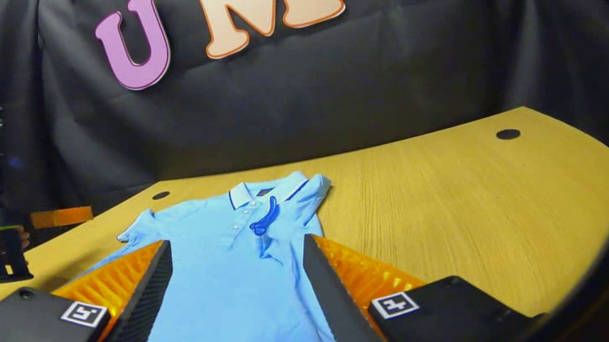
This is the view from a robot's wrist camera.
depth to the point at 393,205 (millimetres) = 372
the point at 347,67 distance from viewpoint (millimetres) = 561
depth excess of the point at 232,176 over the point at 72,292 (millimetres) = 613
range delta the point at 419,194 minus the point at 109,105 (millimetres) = -251
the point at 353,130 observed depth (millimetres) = 626
